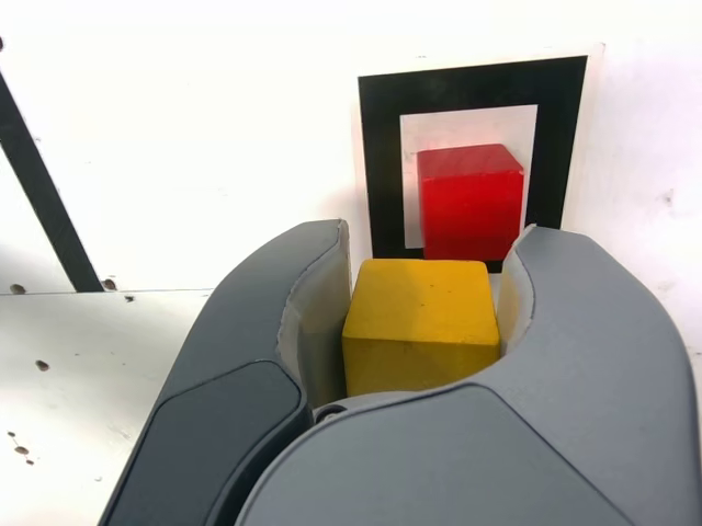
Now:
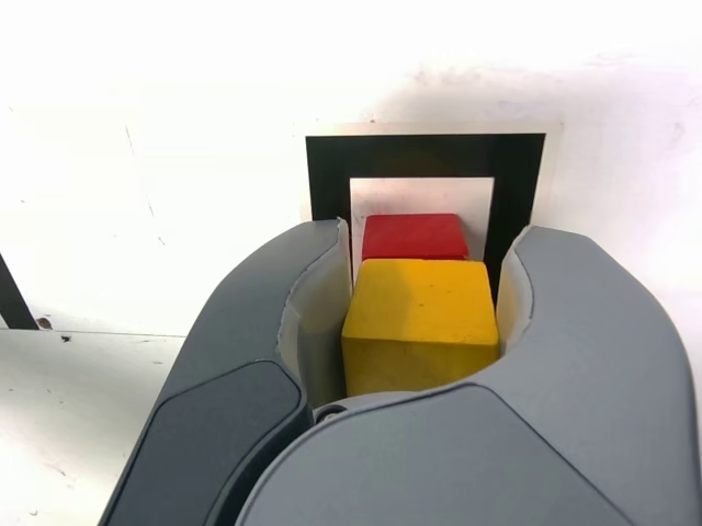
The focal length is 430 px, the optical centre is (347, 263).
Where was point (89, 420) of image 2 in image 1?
[150, 381]
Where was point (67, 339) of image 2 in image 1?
[130, 299]
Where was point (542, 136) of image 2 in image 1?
[584, 59]
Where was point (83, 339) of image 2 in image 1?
[146, 298]
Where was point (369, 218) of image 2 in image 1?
[419, 154]
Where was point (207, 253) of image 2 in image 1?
[265, 202]
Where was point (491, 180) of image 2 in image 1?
[535, 107]
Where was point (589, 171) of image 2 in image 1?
[631, 91]
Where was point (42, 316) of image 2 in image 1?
[107, 277]
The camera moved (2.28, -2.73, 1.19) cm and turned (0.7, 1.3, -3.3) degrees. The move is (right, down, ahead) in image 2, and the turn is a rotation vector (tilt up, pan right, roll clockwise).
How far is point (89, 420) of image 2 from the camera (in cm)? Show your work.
Match in image 1: (150, 381)
Lens distortion: small
With the camera's turn undone = (150, 381) rotated by (-0.7, -1.3, 3.3) degrees = (131, 376)
Parallax in y = 376 - 420 = -44 px
Pixels from centre = 376 - 263 = 113 px
Depth = (focal length · move down - pixels from centre · move ahead) / parallax = (430 · (-2.73) - 113 · 1.19) / (-44) = (-1173.9 - 134.47) / (-44) = -1308.37 / (-44) = 29.7 cm
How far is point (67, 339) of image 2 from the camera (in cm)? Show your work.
Match in image 1: (130, 299)
Lens distortion: small
With the camera's turn undone = (130, 299) rotated by (-0.7, -1.3, 3.3) degrees = (116, 292)
Parallax in x = 116 - 67 = 49 px
Pixels from centre = 116 - 347 = -231 px
Depth = (focal length · move right - pixels from centre · move ahead) / parallax = (430 · 2.28 - (-231) · 1.19) / 49 = (980.4 - (-274.89)) / 49 = 1255.29 / 49 = 25.6 cm
